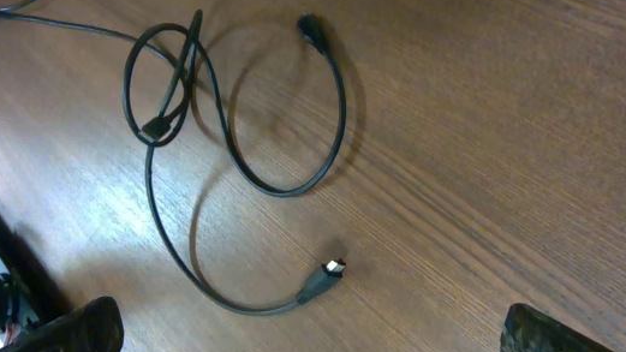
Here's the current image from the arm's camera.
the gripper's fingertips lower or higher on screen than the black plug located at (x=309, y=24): lower
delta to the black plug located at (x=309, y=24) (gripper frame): left by 0.01 m, up by 0.05 m, forward by 0.29 m
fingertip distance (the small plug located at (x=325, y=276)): 0.22 m
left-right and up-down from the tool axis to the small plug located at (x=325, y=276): right by 0.01 m, down by 0.13 m
